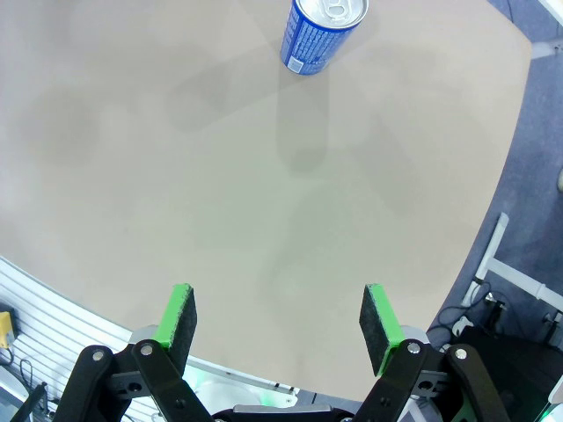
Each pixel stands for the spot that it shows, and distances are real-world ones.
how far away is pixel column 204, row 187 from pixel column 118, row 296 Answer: ~6.9 in
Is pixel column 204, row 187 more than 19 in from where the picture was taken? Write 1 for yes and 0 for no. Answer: 0
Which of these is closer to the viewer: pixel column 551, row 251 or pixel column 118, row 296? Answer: Pixel column 118, row 296
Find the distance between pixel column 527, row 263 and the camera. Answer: ~53.3 in
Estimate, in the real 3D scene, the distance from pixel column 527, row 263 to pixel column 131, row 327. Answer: ~71.5 in
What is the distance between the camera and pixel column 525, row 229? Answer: ~51.7 in
